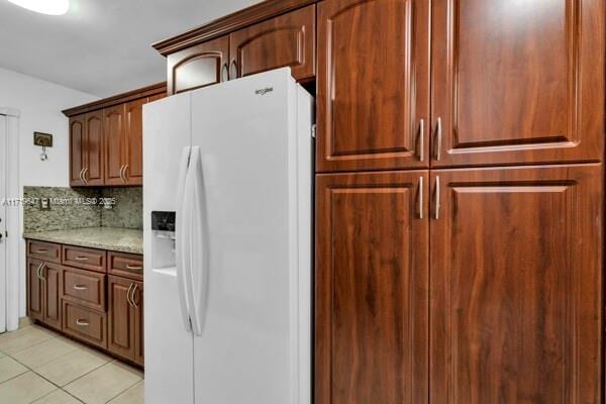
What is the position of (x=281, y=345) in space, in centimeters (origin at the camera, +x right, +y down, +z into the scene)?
(-8, 54, 113)

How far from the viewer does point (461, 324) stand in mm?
1052

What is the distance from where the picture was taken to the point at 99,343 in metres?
2.38

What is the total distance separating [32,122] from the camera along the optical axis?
2.89 m

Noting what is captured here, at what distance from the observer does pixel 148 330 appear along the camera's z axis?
1517mm

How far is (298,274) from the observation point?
3.92 ft

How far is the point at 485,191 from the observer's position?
3.31 ft

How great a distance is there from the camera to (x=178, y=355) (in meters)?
1.40

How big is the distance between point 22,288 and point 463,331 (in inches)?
148

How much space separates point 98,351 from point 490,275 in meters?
2.89

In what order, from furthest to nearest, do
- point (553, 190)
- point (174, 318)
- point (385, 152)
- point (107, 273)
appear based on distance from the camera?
point (107, 273) > point (174, 318) > point (385, 152) > point (553, 190)

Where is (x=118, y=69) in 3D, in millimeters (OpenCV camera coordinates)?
(-1663, -1198, 2711)

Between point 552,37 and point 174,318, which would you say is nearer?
point 552,37

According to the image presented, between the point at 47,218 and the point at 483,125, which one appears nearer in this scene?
the point at 483,125

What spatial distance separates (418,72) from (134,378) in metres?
2.57

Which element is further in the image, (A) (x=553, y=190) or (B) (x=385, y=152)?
(B) (x=385, y=152)

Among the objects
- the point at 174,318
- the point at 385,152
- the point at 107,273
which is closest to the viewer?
the point at 385,152

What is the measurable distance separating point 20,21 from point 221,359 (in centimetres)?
251

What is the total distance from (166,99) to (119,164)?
5.52 feet

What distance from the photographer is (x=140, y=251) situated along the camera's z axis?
202cm

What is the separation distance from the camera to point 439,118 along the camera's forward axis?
1063mm

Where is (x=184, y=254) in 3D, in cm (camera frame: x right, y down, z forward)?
(-51, 22, 130)

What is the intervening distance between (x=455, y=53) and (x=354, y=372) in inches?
49.8
